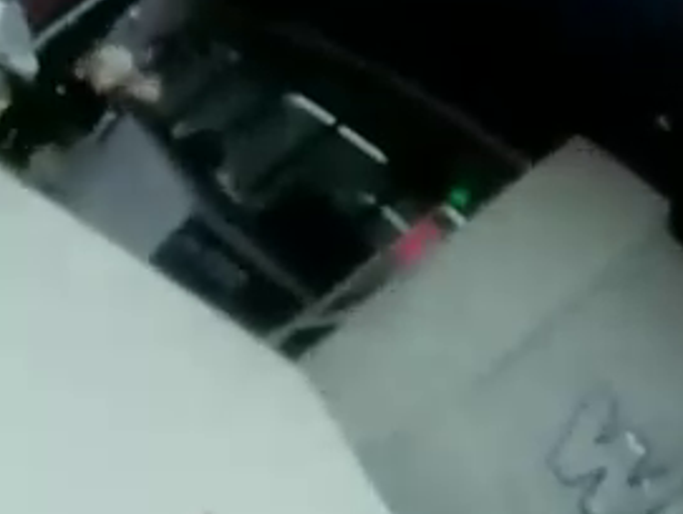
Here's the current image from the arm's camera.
Distance of point (477, 474) from the lens? Tell me briefly.
=> Close to 7.7 feet.
how far point (550, 235) from point (144, 217)
Tell me briefly.
=> They're about 6.6 feet apart.
How far off is point (462, 331) from point (427, 275)? Tell me briefly.
=> Approximately 1.2 feet.
does the camera sit more than 4.7 feet from point (550, 235)
=> Yes
